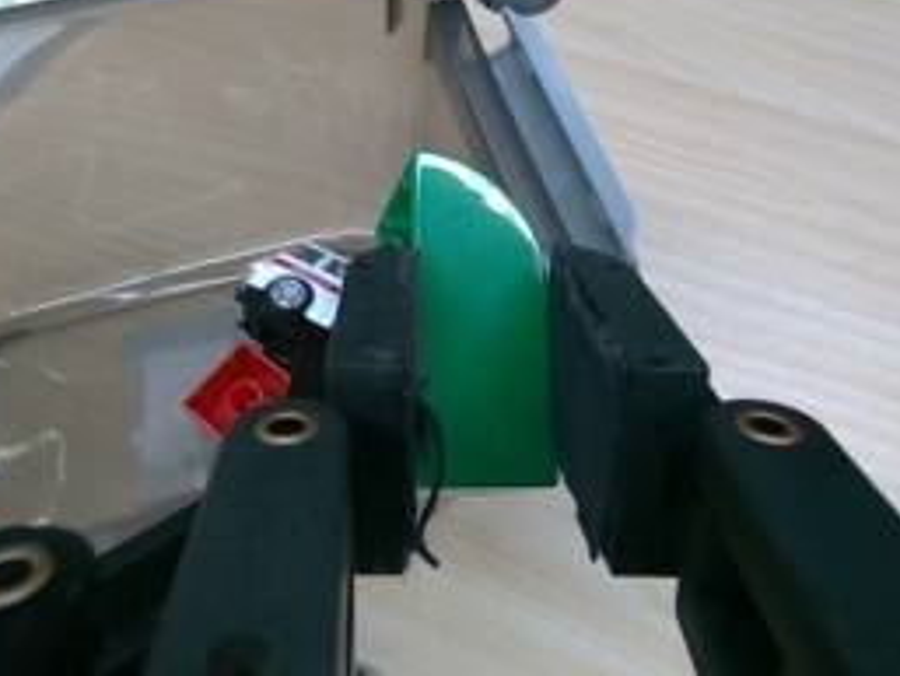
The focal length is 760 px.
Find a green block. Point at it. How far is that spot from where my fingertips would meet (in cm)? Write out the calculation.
Where the fingertips would meet: pixel (475, 299), depth ≈ 11.2 cm
Green block: pixel (450, 215), depth ≈ 11.7 cm
Ahead = object depth − fingertip depth = 11.7 − 11.2 = 0.5 cm
Right of the fingertips ≈ -0.4 cm
Down from the fingertips ≈ -1.3 cm
Total distance = √(ahead² + right² + down²) = √(0.5² + (-0.4)² + (-1.3)²) = 1.4 cm
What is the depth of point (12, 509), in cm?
27.3
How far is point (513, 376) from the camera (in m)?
0.108
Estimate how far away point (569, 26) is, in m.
0.396
